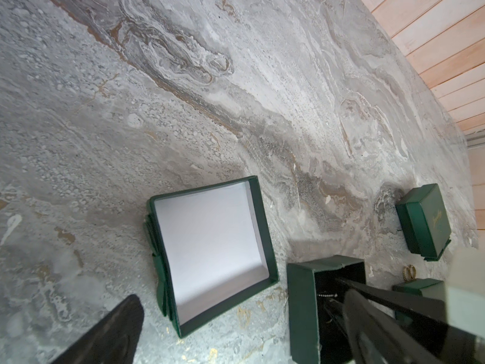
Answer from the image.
Operator: How far to the left or right of where the gripper is pointing is the dark green ribbon-bowed jewellery box near (204, 225)?
Options: 1.2 inches to the right | 1.2 inches to the left
Robot: 1.2 inches to the left
Operator: How far is the small green box near (421, 209) from my fingertips?
Options: 28.0 inches | 13.0 inches | 60.7 inches | 131.3 inches
Robot: 13.0 inches
Operator: How far ahead of your fingertips is the dark green ribbon-bowed jewellery box near (204, 225), counting only the way the gripper faces?
Options: 2.8 inches | 6.0 inches
Robot: 2.8 inches
